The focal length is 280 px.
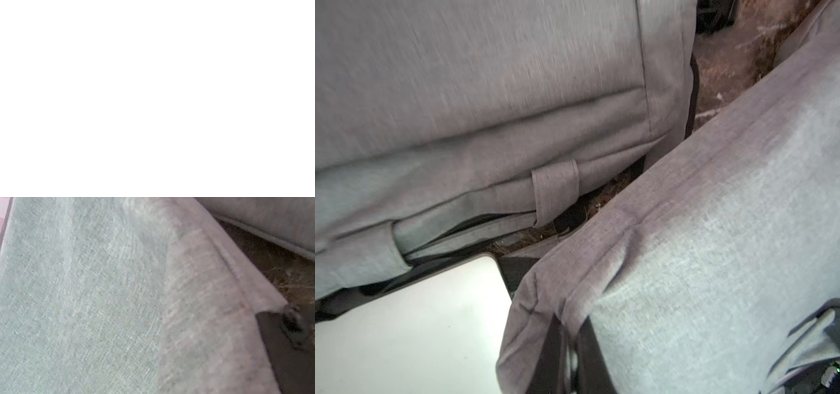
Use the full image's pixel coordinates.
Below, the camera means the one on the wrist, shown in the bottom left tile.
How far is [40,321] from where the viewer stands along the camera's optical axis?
0.722 feet

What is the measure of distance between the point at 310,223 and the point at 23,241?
208 millimetres

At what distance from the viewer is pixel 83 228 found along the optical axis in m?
0.182

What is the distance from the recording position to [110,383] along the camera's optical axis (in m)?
0.162

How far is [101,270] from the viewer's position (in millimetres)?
170

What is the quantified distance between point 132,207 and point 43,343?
136mm

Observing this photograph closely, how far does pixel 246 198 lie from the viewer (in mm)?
197

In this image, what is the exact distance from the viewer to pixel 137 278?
5.85 inches

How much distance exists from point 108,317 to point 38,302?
8.4 cm

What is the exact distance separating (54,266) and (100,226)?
0.190 ft

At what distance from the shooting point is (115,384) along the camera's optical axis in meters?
0.159

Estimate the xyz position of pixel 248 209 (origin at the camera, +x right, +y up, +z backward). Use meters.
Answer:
(0.065, 0.056, -0.195)

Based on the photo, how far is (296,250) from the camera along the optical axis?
171 millimetres

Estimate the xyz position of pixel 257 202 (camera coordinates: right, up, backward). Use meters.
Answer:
(0.069, 0.058, -0.189)
